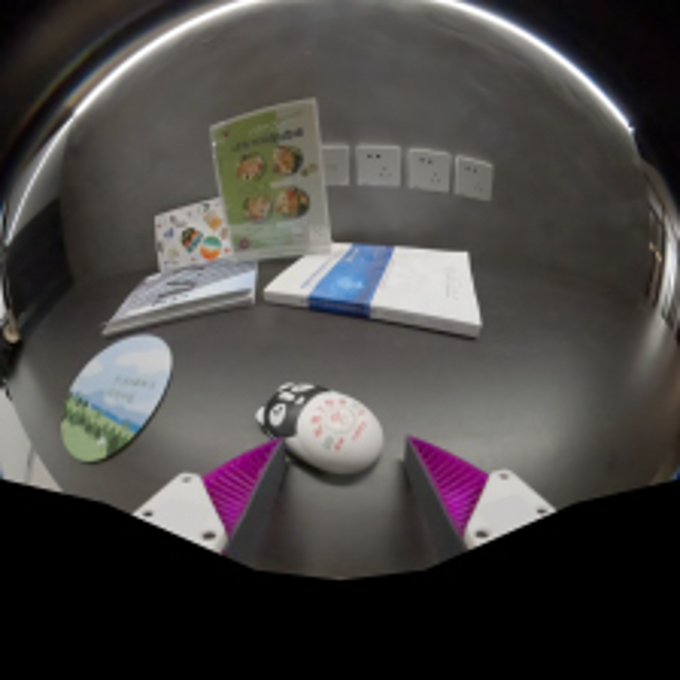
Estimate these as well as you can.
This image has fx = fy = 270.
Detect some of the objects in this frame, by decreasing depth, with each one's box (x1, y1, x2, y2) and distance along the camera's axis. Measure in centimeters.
white patterned card: [155, 197, 234, 273], 50.9 cm
white wall socket: [355, 146, 401, 188], 44.0 cm
white wall socket: [322, 146, 349, 185], 43.9 cm
white wall socket: [407, 149, 452, 194], 43.2 cm
white wall socket: [455, 155, 495, 200], 42.4 cm
stacked booklet: [103, 261, 258, 337], 41.6 cm
green menu sign: [209, 100, 331, 261], 38.7 cm
white box with blue band: [264, 243, 483, 337], 37.1 cm
white panda computer mouse: [255, 382, 382, 474], 15.9 cm

